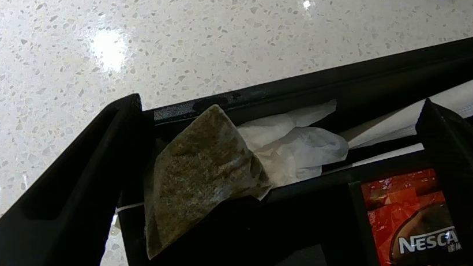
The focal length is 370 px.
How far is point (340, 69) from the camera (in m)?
0.137
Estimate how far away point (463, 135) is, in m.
0.102
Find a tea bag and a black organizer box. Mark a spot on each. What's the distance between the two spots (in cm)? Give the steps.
Tea bag: pixel (207, 170), depth ~ 11.2 cm
Black organizer box: pixel (44, 242), depth ~ 6.8 cm
Gap in the image plane ~ 2.7 cm
Depth gap = 11.2 - 6.8 = 4.4 cm
Distance = sqrt(gap in the image plane**2 + depth gap**2) = sqrt(2.7**2 + 4.4**2) = 5.2 cm
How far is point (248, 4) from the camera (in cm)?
25.0
